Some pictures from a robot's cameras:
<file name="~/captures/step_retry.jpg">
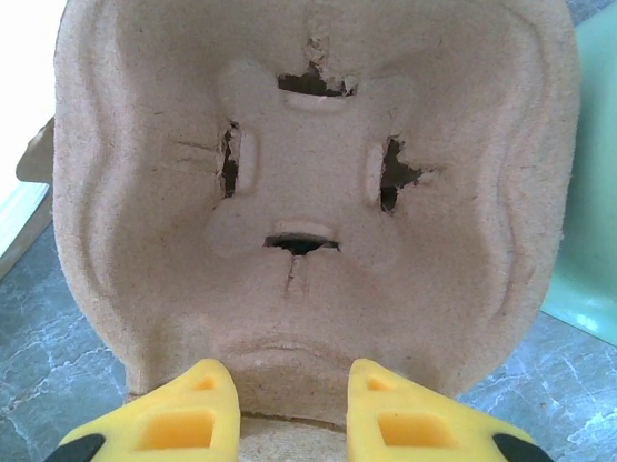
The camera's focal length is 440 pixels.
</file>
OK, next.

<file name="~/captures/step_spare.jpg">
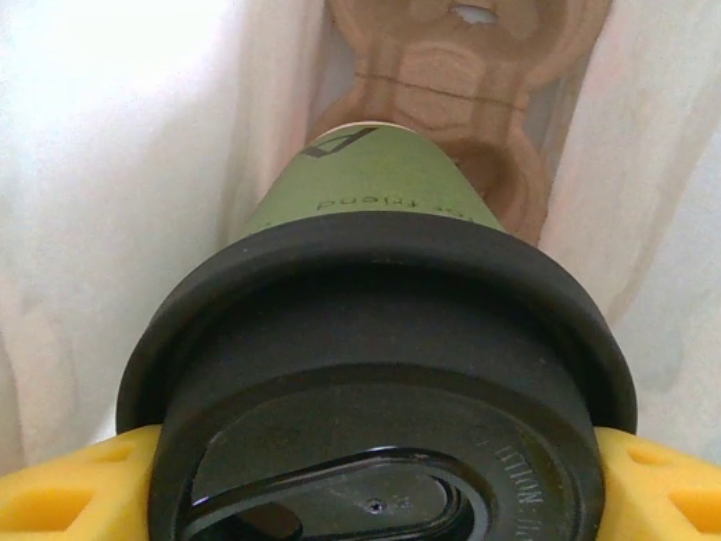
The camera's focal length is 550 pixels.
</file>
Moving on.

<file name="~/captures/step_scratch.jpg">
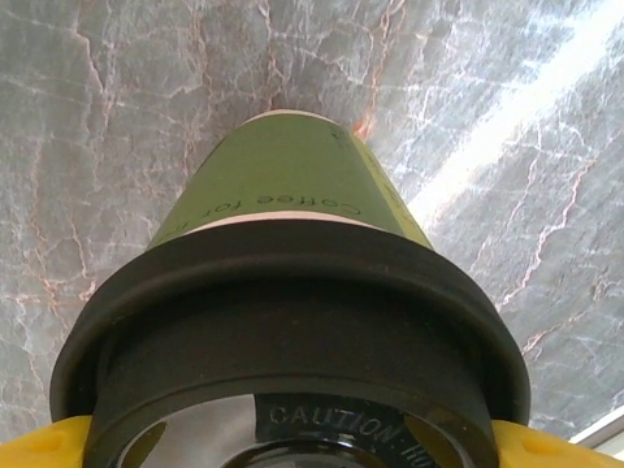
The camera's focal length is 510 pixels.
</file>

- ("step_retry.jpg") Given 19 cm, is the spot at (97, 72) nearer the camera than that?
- yes
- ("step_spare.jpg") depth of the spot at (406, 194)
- 9.4 cm
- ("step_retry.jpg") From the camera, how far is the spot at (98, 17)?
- 8.0 cm
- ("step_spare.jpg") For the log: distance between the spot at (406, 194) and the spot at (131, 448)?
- 5.9 cm
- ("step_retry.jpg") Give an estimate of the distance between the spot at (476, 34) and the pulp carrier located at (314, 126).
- 4.5 cm
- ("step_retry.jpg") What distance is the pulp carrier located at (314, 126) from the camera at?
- 11.8 cm
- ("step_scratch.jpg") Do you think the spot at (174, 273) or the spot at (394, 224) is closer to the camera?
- the spot at (174, 273)
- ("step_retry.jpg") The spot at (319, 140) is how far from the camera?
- 11.9 cm
